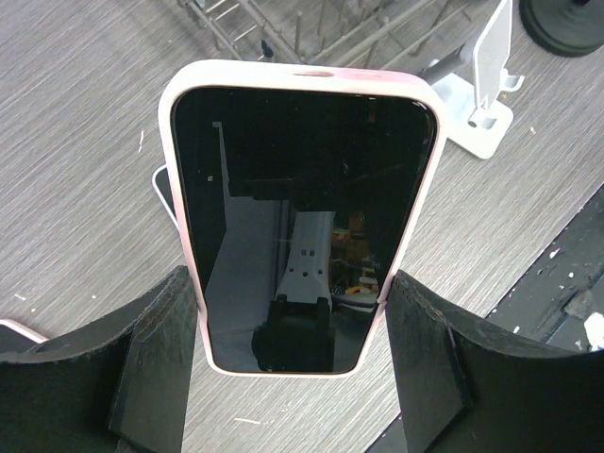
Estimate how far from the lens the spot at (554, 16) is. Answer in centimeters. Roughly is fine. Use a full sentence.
From where the picture was taken, the spot at (554, 16) is about 40 cm away.
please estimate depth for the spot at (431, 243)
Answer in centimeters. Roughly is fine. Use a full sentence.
In this image, the depth of the spot at (431, 243) is roughly 38 cm.
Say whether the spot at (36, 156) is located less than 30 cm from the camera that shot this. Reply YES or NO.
NO.
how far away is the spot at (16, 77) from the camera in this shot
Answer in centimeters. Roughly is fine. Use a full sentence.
The distance between the lens and the spot at (16, 77) is 37 cm.
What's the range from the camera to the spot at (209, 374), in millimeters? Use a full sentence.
Seen from the camera, the spot at (209, 374) lies at a depth of 347 mm.
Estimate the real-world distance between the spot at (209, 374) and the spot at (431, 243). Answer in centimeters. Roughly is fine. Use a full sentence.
The estimated distance from the spot at (431, 243) to the spot at (209, 374) is 25 cm.
